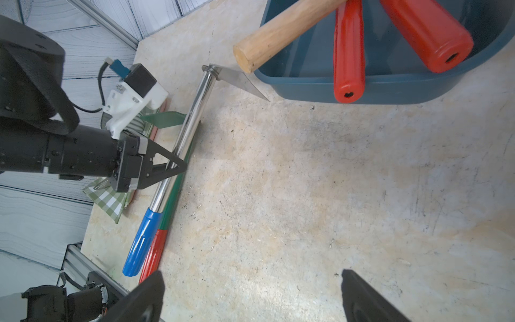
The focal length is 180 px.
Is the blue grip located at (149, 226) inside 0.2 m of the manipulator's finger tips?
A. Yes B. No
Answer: B
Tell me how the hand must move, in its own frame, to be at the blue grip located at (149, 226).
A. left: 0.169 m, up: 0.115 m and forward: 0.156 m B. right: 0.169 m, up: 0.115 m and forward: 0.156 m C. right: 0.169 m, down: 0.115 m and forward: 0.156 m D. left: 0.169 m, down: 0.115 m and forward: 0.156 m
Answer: D
